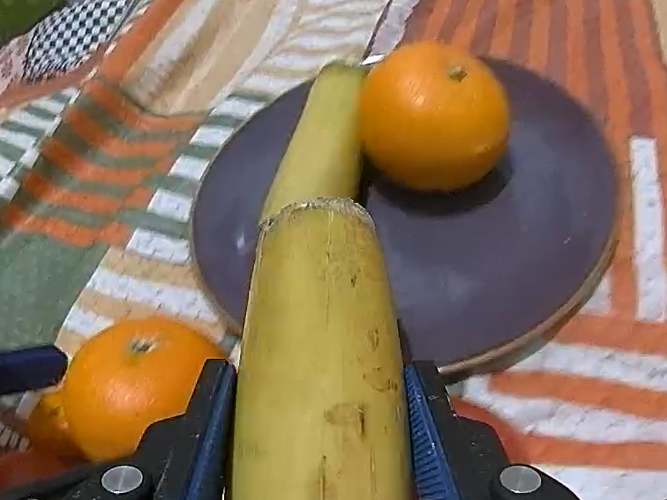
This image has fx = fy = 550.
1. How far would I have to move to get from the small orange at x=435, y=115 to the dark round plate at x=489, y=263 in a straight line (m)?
Roughly 0.062m in a straight line.
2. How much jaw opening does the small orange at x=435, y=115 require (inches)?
Looks like 2.4in.
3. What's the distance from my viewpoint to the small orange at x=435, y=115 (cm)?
About 20.4cm.
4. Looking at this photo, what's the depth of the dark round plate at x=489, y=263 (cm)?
Looks like 20.9cm.
